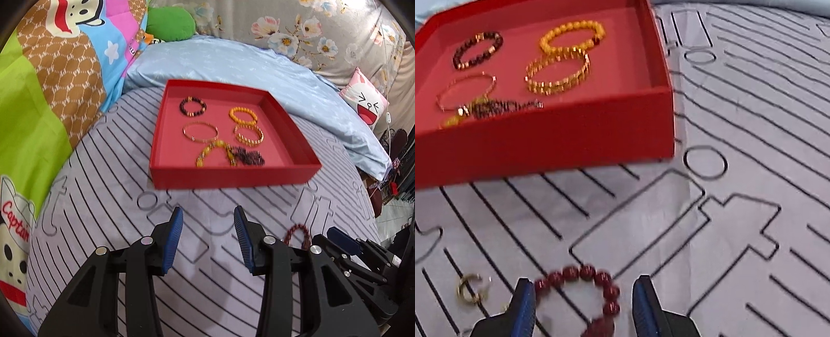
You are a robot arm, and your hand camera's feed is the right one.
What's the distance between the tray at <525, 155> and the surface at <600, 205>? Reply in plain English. Close to 2.1 inches.
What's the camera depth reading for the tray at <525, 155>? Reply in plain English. Its depth is about 7.8 inches.
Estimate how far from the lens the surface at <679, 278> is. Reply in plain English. 6.2 inches or so.
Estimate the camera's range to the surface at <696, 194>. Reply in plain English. I'd estimate 7.4 inches.
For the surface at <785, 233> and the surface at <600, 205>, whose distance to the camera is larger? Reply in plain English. the surface at <600, 205>
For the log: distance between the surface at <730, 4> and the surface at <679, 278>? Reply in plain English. They're about 12.3 inches apart.
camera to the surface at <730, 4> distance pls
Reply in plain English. Roughly 13.6 inches.
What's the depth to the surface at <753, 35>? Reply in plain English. Roughly 11.7 inches from the viewpoint.
